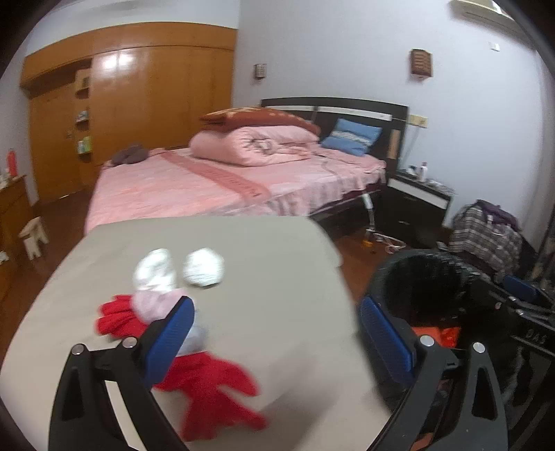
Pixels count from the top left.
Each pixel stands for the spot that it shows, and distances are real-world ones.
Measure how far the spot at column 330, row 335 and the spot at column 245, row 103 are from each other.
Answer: roughly 131.2 inches
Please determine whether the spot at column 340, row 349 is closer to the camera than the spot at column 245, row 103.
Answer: yes
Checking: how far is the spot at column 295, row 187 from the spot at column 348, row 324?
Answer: roughly 30.5 inches
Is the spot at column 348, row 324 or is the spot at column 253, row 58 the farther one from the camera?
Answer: the spot at column 253, row 58
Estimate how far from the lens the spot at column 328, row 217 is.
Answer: roughly 46.2 inches
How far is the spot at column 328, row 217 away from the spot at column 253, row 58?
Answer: roughly 110.6 inches
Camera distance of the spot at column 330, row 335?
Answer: roughly 9.0 inches
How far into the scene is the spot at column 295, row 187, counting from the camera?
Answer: roughly 37.1 inches
